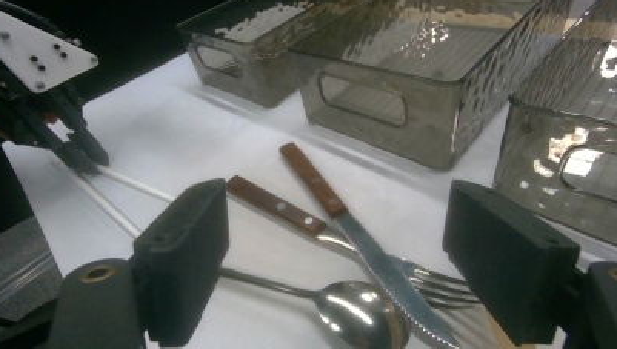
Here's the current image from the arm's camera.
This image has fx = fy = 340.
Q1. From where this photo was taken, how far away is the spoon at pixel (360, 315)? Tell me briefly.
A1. I'd say 7.2 inches.

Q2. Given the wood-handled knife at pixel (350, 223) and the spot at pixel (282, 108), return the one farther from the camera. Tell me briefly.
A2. The more distant is the spot at pixel (282, 108).

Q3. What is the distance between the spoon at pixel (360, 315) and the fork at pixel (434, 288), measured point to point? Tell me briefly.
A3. ~1.8 inches

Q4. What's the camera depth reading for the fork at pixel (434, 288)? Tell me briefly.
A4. About 7.4 inches from the camera.

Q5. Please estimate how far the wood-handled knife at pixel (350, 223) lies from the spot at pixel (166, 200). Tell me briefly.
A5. About 6.6 inches.

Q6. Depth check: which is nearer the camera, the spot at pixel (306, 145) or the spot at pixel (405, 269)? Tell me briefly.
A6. the spot at pixel (405, 269)

